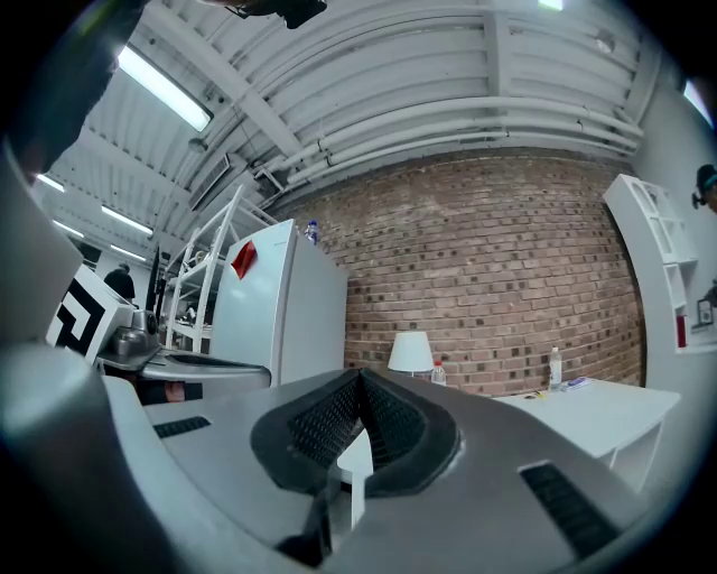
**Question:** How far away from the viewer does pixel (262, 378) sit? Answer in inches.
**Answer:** 4.8

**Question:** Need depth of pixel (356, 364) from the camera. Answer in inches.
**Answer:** 37.6

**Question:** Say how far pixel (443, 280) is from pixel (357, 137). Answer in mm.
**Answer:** 1319

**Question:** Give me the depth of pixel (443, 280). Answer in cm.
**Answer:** 89.7

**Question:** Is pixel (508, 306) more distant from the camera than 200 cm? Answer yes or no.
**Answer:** no

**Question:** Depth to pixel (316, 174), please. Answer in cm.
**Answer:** 136.1

